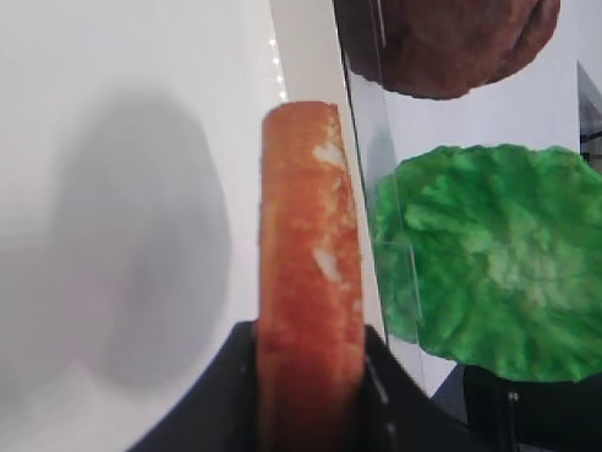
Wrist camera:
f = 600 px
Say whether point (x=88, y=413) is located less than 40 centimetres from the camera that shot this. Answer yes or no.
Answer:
Yes
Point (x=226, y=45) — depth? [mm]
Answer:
214 millimetres
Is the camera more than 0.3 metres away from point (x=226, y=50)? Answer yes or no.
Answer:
No
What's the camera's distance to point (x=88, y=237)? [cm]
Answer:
17.6 centimetres
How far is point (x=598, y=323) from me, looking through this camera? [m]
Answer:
0.265 metres
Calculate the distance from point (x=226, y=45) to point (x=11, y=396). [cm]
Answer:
13.1 centimetres
